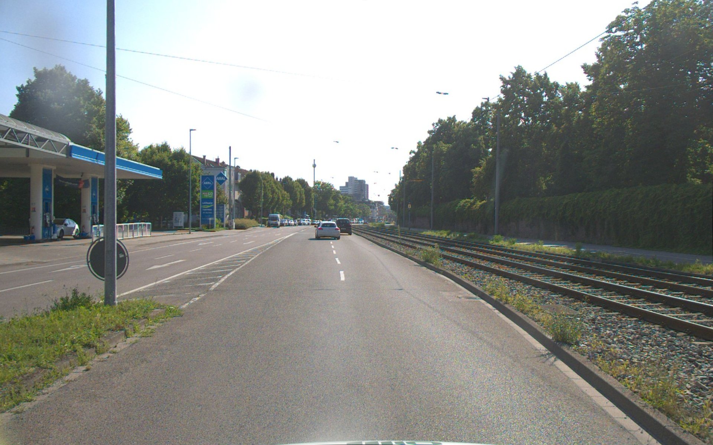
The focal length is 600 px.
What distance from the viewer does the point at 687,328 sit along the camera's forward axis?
8715 mm

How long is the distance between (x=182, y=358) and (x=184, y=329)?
1758mm

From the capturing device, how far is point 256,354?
682 cm

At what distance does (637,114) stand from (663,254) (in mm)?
15584

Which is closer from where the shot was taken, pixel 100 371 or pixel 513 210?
pixel 100 371

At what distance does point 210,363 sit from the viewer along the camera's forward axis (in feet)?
21.1

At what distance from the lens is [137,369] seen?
6.07m

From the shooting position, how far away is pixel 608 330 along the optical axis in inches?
325

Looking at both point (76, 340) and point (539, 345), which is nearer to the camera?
point (76, 340)

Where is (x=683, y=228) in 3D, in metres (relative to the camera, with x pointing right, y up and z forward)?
(14.05, -0.40, 26.19)

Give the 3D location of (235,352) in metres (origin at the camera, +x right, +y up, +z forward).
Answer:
(-1.45, -1.46, 6.90)

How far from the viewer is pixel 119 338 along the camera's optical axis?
24.0 ft

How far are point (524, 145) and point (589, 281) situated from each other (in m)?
42.2

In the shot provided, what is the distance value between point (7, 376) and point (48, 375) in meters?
0.35

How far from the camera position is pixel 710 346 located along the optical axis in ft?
24.8

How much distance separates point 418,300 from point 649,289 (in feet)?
17.0

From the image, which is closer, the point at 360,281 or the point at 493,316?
the point at 493,316

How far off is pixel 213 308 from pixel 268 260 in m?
11.8

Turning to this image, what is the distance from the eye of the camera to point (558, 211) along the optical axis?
1582 inches

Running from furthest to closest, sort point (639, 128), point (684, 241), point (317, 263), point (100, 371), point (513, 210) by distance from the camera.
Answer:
1. point (513, 210)
2. point (639, 128)
3. point (684, 241)
4. point (317, 263)
5. point (100, 371)

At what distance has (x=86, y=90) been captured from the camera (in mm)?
63044

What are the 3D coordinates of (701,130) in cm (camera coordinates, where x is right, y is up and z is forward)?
(2267, 561, 4006)

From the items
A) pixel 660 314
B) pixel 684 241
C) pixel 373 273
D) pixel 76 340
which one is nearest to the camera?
pixel 76 340
